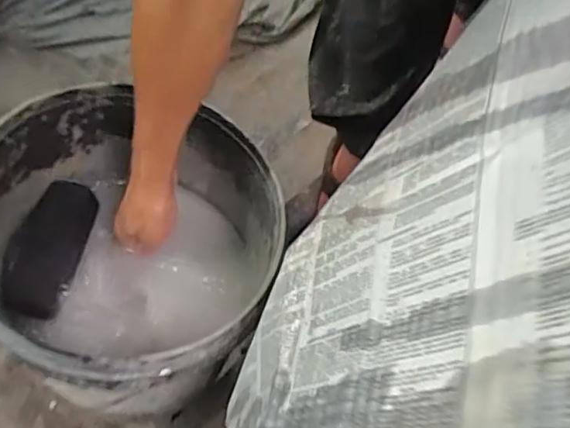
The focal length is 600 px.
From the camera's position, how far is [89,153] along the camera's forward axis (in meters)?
0.68

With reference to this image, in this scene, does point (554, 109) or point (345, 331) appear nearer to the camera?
point (554, 109)

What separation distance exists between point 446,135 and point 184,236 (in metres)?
0.41

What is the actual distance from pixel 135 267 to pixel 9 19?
33.20 inches

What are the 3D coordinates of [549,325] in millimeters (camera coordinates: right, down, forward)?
(98, 41, 226)

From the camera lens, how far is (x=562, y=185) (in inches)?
10.08

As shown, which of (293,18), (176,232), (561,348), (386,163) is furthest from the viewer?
(293,18)

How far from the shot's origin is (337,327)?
358mm

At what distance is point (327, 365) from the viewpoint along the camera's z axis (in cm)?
35.1

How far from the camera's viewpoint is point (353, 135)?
37.14 inches

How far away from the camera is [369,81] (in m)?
0.76

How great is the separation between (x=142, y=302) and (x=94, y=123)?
0.664 feet

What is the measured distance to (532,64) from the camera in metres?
0.32

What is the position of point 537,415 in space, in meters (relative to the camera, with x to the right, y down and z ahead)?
(0.088, 0.070, 0.212)

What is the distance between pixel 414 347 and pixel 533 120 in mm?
121

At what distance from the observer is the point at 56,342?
24.91 inches

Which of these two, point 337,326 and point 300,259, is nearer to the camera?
point 337,326

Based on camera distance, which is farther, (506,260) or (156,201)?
(156,201)

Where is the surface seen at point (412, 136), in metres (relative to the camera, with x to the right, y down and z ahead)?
(0.078, -0.048, 0.374)

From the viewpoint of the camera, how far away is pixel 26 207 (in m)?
0.66

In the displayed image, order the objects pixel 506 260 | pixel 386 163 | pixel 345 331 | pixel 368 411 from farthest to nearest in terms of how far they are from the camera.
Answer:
pixel 386 163
pixel 345 331
pixel 368 411
pixel 506 260

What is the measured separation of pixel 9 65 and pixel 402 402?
1.35 metres

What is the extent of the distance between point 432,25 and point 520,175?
51.2cm
